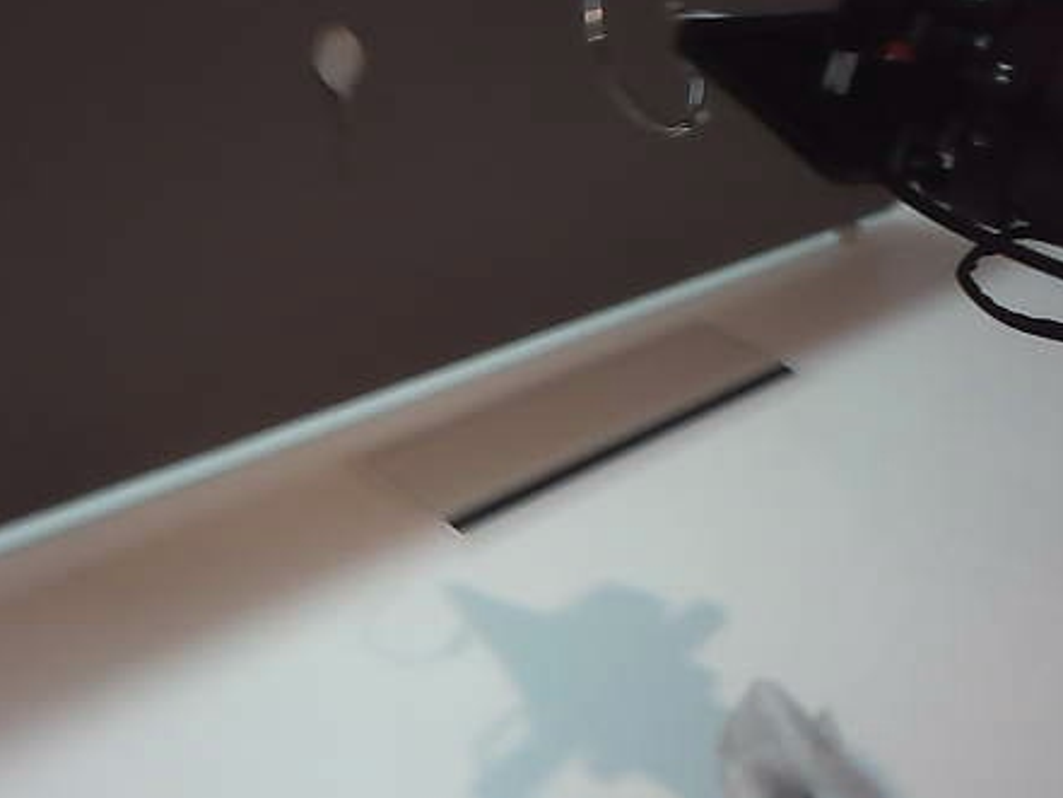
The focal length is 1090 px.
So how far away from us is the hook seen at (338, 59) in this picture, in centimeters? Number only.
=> 61
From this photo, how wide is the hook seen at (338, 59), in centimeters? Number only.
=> 4
